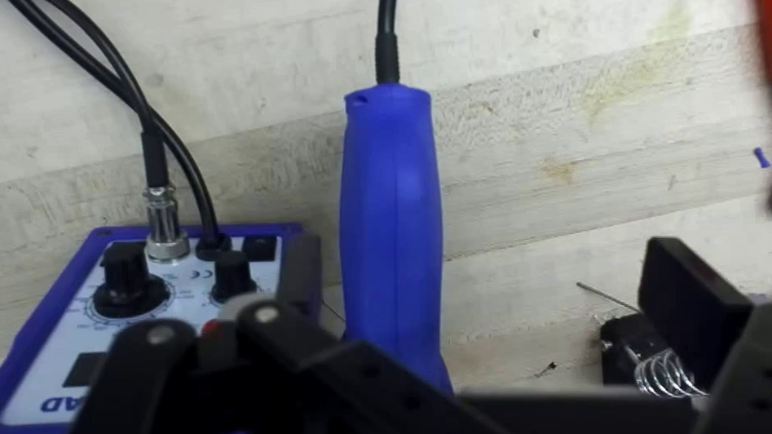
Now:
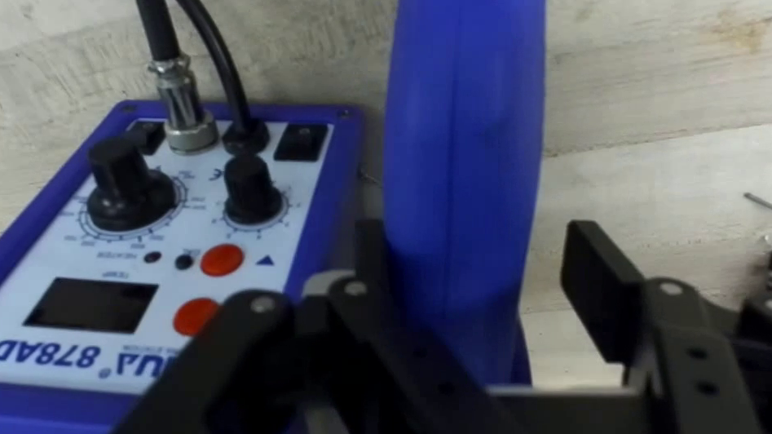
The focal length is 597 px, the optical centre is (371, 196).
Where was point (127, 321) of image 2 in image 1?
hidden
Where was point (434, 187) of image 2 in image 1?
[400, 254]
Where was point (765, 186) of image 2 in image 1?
[589, 276]
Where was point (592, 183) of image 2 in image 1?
[476, 280]
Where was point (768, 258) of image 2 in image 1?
[598, 332]
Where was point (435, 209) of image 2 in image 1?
[401, 270]
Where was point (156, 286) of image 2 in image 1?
hidden
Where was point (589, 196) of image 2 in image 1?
[475, 290]
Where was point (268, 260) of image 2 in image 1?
hidden
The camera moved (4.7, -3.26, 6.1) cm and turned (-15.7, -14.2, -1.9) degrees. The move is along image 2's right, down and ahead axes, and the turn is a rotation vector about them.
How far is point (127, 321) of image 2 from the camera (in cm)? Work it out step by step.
In image 1: hidden, so can't triangulate
Estimated depth ≈ 15.5 cm
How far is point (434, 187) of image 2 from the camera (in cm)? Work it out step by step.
In image 1: (400, 254)
Lens distortion: small
Corrected for the turn = (400, 254) rotated by (15.7, 14.2, 1.9) degrees = (556, 91)
Parallax in x = 556 - 434 = 122 px
Pixels from centre = 556 - 371 = 185 px
Depth = (focal length × move right - pixels from centre × move ahead) / parallax = (597 × 4.7 - 185 × 6.1) / 122 = (2805.9 - 1128.5) / 122 = 1677.4 / 122 = 13.7 cm
